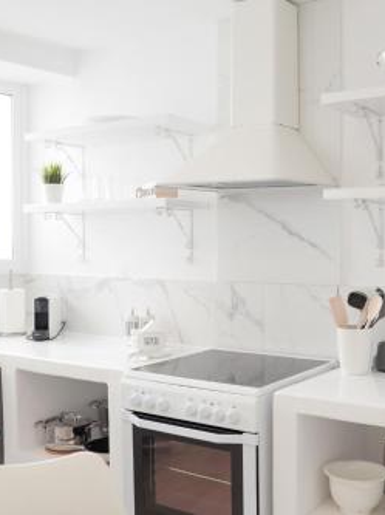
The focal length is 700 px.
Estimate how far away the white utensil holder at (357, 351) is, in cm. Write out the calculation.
Edge pixels: (355, 328), (355, 375)
Real span ~ 18.1 cm
Apparent span = 375 - 328 = 47 px
Distance = focal length * real span / apparent span = 700 * 18.1 / 47 = 269.6 cm
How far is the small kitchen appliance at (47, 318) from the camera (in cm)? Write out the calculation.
Edge pixels: (47, 296), (47, 340)
Real span ~ 22.8 cm
Apparent span = 340 - 296 = 44 px
Distance = focal length * real span / apparent span = 700 * 22.8 / 44 = 362.7 cm
